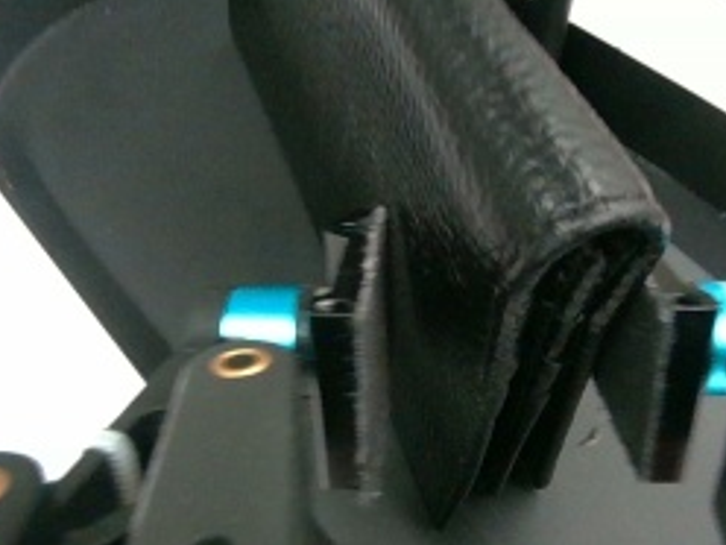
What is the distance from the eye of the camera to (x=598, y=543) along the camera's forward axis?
0.13 meters

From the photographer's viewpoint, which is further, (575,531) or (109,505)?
(575,531)

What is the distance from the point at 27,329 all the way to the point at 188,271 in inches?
1.59

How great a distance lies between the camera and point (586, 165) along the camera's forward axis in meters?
0.07

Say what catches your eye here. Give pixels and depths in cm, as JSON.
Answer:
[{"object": "tray floor", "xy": [36, 106], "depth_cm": 21.7}]

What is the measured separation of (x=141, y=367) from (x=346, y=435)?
0.09m

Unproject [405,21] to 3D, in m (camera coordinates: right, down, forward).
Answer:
(0.007, -0.037, 0.096)

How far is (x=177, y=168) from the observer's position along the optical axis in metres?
0.20

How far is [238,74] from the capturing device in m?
0.22

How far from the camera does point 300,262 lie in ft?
0.58

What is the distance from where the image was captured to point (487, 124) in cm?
7.8

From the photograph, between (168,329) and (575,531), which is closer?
(575,531)

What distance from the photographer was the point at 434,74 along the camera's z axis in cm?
8.8

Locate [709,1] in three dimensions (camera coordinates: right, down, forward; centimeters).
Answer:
(16.0, -12.5, 28.0)

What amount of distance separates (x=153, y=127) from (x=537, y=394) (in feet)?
0.53

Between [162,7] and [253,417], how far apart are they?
22.2 cm

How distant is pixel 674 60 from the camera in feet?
0.83

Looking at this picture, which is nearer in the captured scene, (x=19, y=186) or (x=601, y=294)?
(x=601, y=294)
